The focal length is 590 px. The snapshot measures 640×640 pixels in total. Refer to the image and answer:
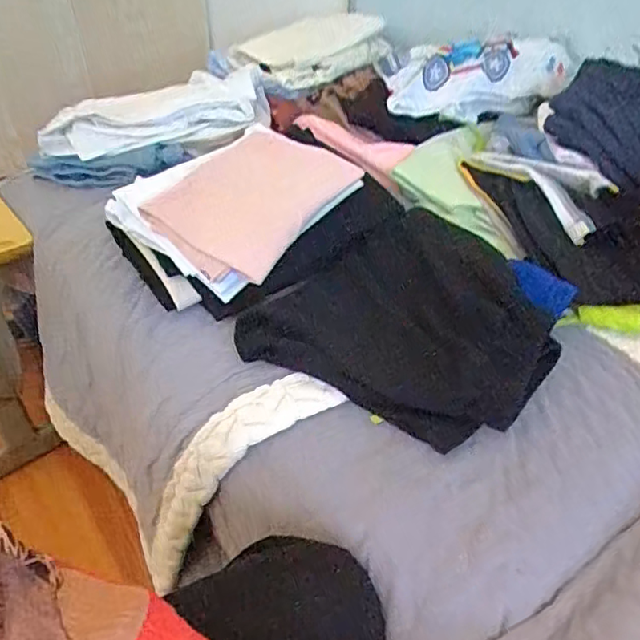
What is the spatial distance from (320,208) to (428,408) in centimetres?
22.2

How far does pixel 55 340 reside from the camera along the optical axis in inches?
26.39

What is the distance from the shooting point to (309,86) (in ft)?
2.949

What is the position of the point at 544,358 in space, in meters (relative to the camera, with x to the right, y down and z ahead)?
(0.195, 0.033, 0.510)

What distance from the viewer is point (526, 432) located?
46.9cm

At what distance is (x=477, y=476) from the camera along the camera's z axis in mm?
441

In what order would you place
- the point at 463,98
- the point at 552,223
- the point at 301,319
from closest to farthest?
the point at 301,319 < the point at 552,223 < the point at 463,98

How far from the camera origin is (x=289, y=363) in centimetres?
50.7

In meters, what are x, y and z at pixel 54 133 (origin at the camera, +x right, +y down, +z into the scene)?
(-0.347, -0.243, 0.768)

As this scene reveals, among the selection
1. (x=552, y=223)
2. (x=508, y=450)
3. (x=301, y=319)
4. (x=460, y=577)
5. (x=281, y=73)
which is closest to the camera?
(x=460, y=577)

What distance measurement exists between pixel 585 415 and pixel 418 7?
2.897 feet

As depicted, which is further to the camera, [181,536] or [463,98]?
[463,98]

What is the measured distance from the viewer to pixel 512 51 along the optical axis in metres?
0.778

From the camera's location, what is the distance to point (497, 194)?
65.1 centimetres

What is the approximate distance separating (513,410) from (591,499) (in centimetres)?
8.7

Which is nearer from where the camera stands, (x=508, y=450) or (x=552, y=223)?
(x=508, y=450)

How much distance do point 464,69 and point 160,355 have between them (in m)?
0.545

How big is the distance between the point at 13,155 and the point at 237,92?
35.77 inches

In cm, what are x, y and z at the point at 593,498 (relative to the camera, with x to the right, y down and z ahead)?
(20.0, 13.0, 43.0)

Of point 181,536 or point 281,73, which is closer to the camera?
point 181,536

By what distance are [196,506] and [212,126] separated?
1.577ft

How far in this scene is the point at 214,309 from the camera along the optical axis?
0.563m

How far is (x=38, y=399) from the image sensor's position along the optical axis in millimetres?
869
